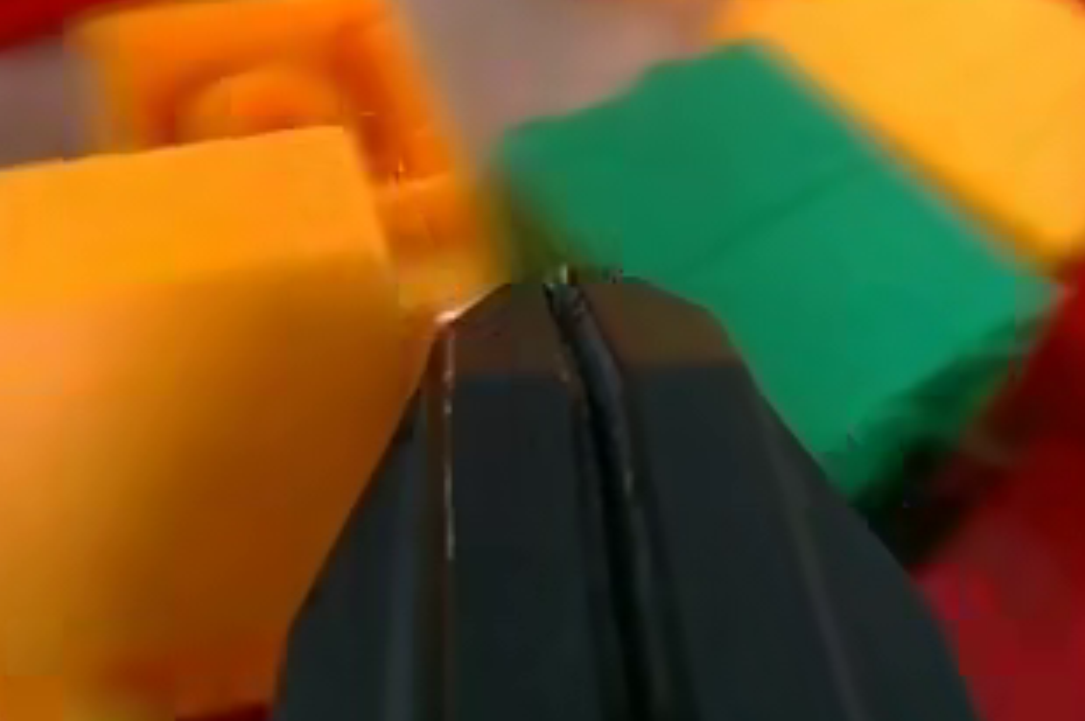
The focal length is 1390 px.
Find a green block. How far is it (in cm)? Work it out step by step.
Pixel: (789, 246)
Edge pixels: (586, 110), (985, 400)
Size in the image = √((985 − 586)² + (400 − 110)²) = 493 px
Actual size ≈ 4.4 cm
Distance = focal length × actual size ÷ size in the image = 1390 × 4.4 ÷ 493 = 12.4 cm
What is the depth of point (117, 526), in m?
0.093
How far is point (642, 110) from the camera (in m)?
0.130
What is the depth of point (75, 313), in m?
0.093
